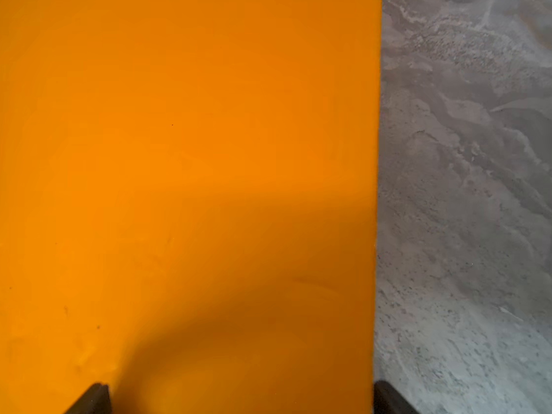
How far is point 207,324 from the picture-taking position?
8.4cm

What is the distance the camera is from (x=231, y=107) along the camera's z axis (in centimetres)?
10.1

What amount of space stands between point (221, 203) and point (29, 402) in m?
0.076

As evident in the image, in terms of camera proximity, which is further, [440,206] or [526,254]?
[440,206]

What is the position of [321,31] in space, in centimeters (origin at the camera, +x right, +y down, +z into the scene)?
(1.3, -5.0, 10.4)

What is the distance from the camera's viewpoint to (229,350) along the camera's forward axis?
8.2cm

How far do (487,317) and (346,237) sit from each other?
137 millimetres

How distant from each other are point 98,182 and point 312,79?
0.237 feet

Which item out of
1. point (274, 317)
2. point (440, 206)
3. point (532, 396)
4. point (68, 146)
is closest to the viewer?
point (274, 317)

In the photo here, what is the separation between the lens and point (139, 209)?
0.096 metres

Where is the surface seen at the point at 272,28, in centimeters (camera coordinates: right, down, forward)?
(-0.2, -5.3, 10.7)

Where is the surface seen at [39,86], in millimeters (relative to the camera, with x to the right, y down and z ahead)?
(-88, -41, 114)

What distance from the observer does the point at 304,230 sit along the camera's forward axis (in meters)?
0.087

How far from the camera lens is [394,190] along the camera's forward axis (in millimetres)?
216

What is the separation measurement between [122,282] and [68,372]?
0.090 ft

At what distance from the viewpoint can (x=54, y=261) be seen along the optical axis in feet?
0.314

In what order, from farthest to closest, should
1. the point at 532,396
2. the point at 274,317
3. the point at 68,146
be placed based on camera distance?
the point at 532,396 > the point at 68,146 > the point at 274,317

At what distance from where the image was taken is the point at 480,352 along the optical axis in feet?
0.579

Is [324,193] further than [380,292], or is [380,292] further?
[380,292]

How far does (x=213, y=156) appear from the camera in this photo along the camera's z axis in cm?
9.6

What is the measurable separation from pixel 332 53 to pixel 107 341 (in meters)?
0.101

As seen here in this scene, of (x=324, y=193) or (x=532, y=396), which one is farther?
(x=532, y=396)
